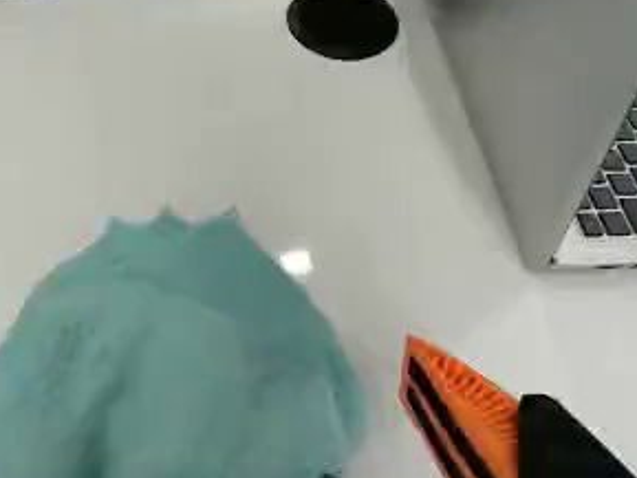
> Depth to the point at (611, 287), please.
It's roughly 366 mm from the lens.
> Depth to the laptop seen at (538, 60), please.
It's roughly 263 mm from the lens.
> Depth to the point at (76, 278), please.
It's roughly 275 mm from the lens.
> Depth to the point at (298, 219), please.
It's roughly 345 mm from the lens.
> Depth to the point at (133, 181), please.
It's roughly 332 mm from the lens.
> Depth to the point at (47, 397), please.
It's roughly 232 mm from the lens.
